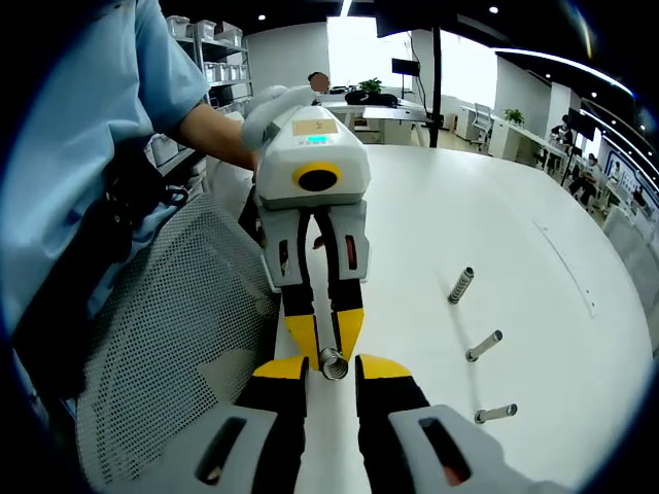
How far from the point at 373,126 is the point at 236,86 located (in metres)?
2.32

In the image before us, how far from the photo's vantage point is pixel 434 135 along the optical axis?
800mm

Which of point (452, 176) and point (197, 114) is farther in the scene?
point (452, 176)

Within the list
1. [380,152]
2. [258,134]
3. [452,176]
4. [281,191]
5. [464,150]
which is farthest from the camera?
[464,150]

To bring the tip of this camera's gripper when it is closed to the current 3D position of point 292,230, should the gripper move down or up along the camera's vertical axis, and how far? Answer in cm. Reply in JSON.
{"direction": "up", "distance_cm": 8.0}

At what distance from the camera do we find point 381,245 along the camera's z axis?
0.33 m

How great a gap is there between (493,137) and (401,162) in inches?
140.48

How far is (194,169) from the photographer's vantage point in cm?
146.7

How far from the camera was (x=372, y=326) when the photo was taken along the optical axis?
23.6cm

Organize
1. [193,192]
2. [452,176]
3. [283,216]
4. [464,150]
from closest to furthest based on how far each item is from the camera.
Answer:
[283,216] → [452,176] → [193,192] → [464,150]

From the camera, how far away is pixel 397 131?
2.39 metres

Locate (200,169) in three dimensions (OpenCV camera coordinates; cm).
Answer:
(-115.5, -74.7, 152.8)

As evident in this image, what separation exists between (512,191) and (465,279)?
0.50 metres

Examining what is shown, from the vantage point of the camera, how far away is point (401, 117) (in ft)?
2.38

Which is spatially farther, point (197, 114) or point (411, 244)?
point (411, 244)

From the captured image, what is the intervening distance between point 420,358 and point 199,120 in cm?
40.3

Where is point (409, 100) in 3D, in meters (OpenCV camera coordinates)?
(1.494, -3.044, 3.287)

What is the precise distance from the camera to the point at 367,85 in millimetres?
2283

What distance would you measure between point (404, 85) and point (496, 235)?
14.393 feet

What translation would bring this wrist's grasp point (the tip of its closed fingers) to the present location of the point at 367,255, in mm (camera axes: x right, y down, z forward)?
(21, -61, 37)

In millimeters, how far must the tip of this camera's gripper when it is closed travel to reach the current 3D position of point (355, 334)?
30

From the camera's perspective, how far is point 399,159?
584 millimetres

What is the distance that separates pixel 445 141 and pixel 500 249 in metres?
3.81

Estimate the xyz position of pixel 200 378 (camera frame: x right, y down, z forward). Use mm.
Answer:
(-137, 127, 167)

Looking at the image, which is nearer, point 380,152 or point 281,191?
point 281,191

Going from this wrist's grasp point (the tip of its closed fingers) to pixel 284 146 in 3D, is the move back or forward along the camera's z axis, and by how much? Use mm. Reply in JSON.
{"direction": "back", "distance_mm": 24}

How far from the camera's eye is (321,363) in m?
0.15
